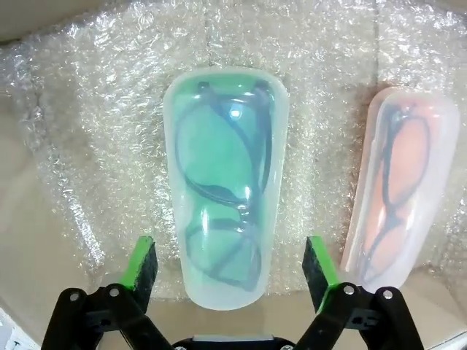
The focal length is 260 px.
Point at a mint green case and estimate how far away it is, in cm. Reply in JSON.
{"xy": [222, 189], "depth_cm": 14.3}
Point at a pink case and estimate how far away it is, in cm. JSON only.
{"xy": [400, 186], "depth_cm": 14.4}
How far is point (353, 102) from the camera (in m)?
0.141
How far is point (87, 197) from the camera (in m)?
0.171
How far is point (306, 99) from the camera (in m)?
0.141
